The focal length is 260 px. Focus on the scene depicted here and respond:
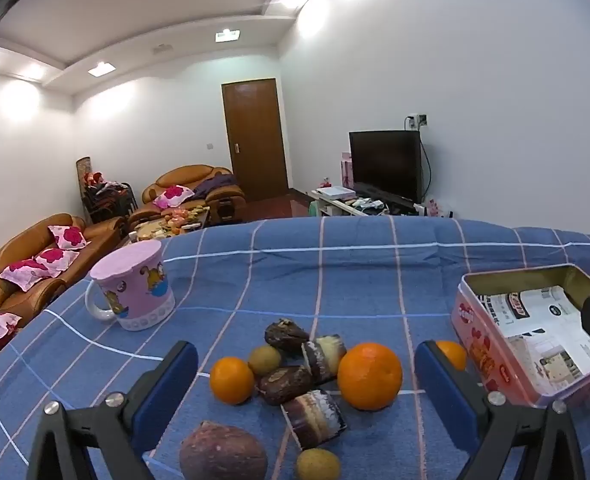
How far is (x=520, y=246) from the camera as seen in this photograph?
24.7 centimetres

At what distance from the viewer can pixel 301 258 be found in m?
0.318

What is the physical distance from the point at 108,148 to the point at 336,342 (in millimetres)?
4674

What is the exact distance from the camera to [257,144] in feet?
13.614

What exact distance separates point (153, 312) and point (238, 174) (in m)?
4.163

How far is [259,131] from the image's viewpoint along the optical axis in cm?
409.5

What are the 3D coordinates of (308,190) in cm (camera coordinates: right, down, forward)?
(19.5, -72.5, 377.9)

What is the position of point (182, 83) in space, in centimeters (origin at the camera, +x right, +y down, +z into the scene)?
(-182.0, -258.0, 342.8)

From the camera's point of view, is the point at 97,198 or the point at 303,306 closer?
the point at 303,306

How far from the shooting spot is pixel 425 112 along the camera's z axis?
135.8 cm

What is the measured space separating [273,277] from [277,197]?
429.1 cm

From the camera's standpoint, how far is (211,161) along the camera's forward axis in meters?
3.968

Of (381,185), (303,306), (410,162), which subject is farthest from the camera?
(381,185)

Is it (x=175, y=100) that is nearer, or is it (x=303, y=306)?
(x=303, y=306)

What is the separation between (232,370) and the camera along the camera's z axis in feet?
0.558

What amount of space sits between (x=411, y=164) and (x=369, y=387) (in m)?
1.533

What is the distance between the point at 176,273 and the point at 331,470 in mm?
338

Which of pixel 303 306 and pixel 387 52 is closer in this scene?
pixel 303 306

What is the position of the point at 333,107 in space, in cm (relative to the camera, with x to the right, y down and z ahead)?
(38.5, -141.4, 250.6)

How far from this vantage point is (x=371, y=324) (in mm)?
238

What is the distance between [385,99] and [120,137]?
3.896m

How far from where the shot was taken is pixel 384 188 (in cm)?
174.8

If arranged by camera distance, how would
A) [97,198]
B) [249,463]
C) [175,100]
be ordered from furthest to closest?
[175,100] → [97,198] → [249,463]
